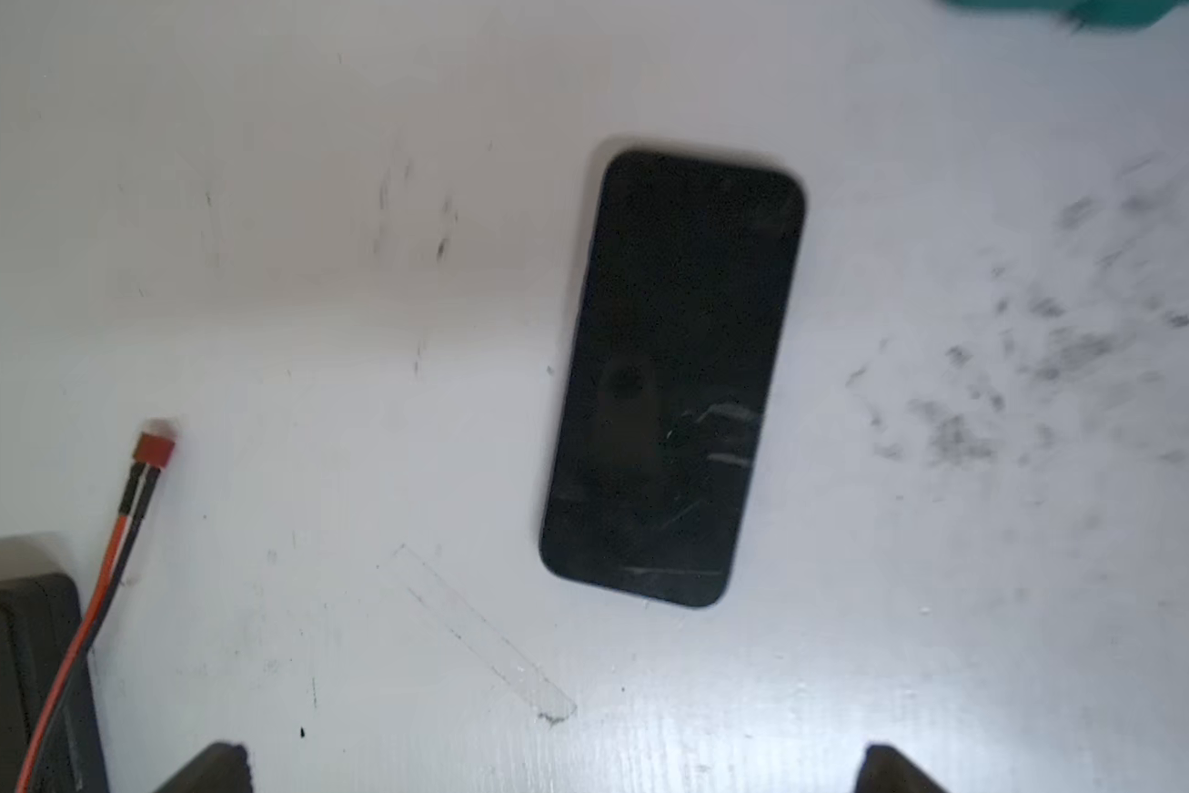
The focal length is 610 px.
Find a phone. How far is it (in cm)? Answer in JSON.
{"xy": [696, 236], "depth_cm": 21.6}
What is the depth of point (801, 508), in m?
0.225
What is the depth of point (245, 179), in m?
0.240
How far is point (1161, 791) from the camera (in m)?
0.217
